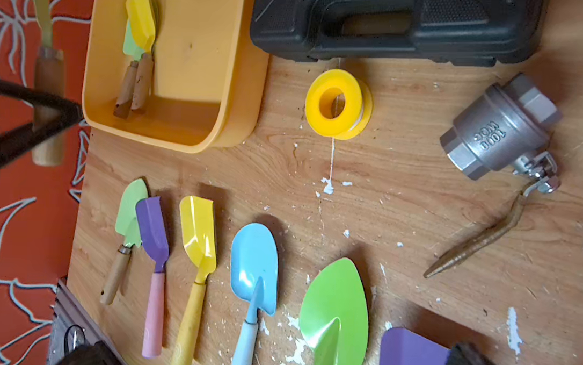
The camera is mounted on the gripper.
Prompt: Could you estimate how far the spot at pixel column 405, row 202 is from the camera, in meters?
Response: 0.313 m

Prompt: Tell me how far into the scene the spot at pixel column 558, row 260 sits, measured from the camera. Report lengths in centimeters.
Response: 25.1 cm

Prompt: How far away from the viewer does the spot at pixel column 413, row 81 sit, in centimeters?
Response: 31.1 cm

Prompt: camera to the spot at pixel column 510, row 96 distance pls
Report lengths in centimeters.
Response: 23.1 cm

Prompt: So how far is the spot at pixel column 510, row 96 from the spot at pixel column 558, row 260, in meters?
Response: 0.107 m

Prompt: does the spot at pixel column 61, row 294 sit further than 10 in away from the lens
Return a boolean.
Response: true

